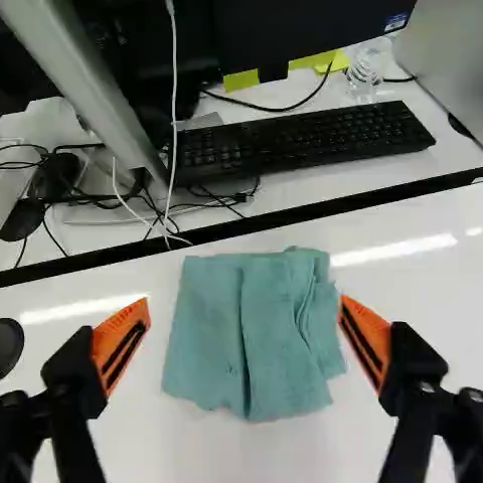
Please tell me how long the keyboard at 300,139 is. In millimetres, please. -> 418
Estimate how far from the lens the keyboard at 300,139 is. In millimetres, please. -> 400
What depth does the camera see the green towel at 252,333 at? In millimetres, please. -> 290
